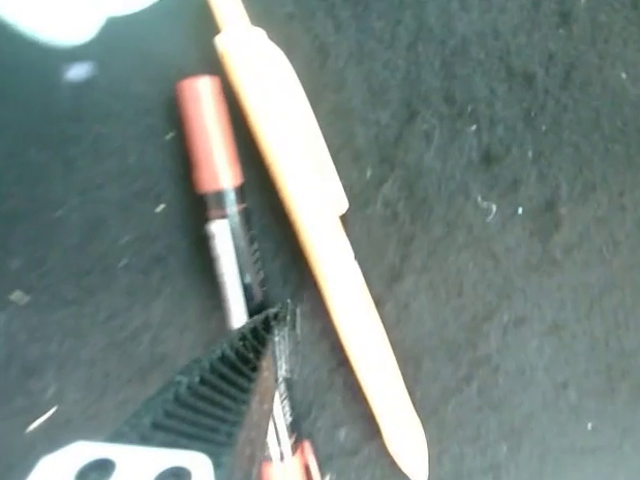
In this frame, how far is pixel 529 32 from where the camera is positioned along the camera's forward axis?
0.463 feet

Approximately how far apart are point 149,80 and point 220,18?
0.025 meters

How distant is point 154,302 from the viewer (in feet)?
0.444

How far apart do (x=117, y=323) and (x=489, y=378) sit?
12.3 centimetres

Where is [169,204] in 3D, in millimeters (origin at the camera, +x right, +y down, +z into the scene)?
(-42, -10, 131)

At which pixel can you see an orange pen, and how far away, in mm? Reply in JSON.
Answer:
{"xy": [300, 200], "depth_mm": 130}

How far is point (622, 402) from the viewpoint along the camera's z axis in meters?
0.179

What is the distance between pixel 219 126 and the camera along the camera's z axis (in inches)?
4.94

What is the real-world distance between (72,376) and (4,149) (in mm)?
64

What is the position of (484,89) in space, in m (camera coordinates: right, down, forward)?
(0.050, -0.046, 0.142)

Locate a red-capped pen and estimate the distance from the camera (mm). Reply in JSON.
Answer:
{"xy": [212, 167], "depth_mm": 126}

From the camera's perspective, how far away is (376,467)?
0.532ft

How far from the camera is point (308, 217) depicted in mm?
131

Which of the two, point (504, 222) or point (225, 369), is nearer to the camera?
point (225, 369)

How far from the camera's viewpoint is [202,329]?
5.48 inches

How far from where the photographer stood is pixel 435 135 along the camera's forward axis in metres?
0.141

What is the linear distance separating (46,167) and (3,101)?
18 mm

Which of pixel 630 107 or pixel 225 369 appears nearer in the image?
pixel 225 369
